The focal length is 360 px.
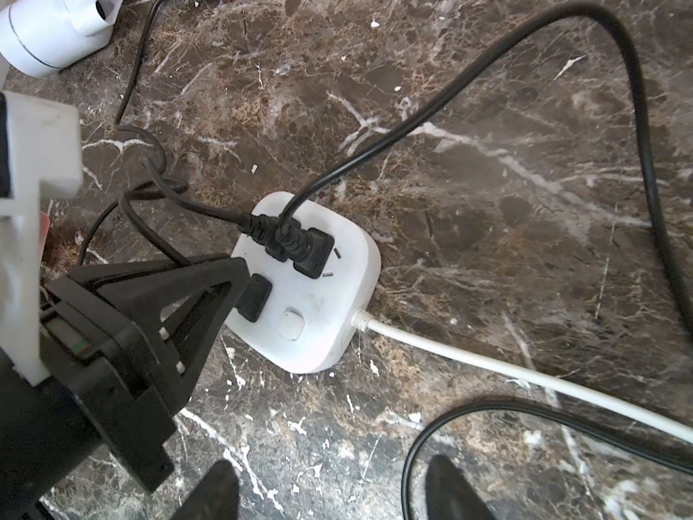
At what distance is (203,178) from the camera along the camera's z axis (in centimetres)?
31.8

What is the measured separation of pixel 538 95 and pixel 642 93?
49 mm

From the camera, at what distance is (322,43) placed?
29.5 cm

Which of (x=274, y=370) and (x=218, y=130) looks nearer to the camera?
(x=274, y=370)

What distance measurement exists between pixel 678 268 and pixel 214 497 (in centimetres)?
22.2

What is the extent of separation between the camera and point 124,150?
369mm

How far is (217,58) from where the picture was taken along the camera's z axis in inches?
13.34

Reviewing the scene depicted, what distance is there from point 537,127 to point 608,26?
0.205 ft

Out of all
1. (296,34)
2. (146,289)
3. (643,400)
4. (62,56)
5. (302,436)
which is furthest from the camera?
(62,56)

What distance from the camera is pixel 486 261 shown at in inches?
8.58

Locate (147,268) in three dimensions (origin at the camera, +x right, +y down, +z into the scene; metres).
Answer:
(-0.099, 0.004, 0.174)

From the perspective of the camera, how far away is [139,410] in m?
0.127

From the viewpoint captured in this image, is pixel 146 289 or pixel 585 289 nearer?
pixel 146 289

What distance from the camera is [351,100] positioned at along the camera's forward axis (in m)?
0.274

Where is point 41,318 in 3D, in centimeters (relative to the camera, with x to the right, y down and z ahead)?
(-12.0, 2.2, 13.4)

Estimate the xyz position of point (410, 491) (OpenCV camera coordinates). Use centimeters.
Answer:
(3.7, 12.6, 20.8)

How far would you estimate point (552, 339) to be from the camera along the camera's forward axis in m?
0.198

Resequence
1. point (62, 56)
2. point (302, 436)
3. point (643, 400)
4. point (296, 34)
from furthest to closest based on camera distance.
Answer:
point (62, 56), point (296, 34), point (302, 436), point (643, 400)

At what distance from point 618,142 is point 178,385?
0.259 meters

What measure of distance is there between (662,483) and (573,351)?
63 mm

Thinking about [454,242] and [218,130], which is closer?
[454,242]

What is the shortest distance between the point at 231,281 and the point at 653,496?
0.228m

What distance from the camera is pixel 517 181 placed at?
0.722ft
